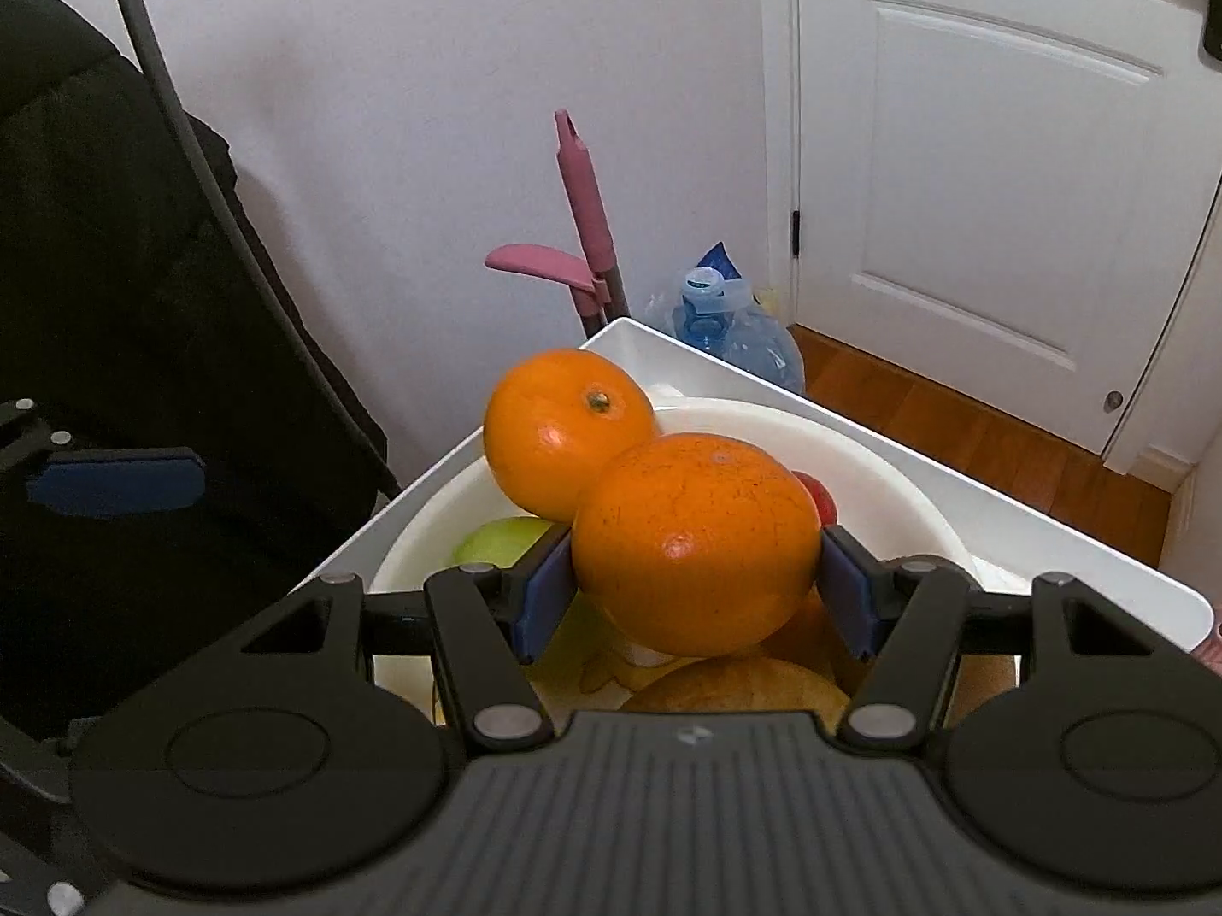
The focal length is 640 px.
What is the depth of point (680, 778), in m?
0.049
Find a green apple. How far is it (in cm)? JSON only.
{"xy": [501, 541], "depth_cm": 17.6}
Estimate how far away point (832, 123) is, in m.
1.099
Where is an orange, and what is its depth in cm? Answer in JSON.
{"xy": [562, 413], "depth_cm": 18.8}
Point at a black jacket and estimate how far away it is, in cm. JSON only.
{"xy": [154, 349], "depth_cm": 33.8}
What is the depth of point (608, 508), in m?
0.124
